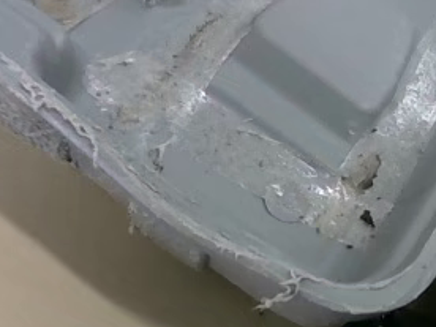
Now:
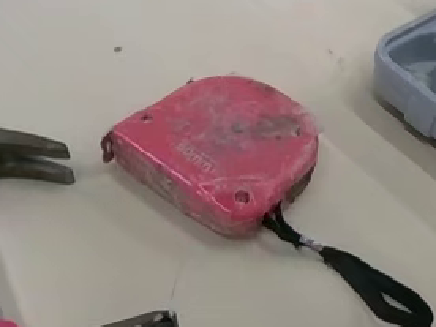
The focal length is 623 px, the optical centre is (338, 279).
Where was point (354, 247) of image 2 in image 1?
out of view
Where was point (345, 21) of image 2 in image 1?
out of view
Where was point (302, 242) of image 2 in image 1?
out of view
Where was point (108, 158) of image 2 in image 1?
out of view
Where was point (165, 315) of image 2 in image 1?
on the gripper
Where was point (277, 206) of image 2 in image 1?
out of view
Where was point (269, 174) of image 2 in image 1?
out of view
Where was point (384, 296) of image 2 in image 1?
out of view
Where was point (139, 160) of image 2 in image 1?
out of view
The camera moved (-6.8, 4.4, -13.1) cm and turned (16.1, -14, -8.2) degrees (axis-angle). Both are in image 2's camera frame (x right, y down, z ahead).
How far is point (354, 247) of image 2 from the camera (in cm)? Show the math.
Match in image 1: out of view, so can't triangulate
Depth by eye ≈ 20.7 cm
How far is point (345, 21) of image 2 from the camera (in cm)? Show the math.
Match in image 1: out of view, so can't triangulate
Depth by eye ≈ 28.1 cm
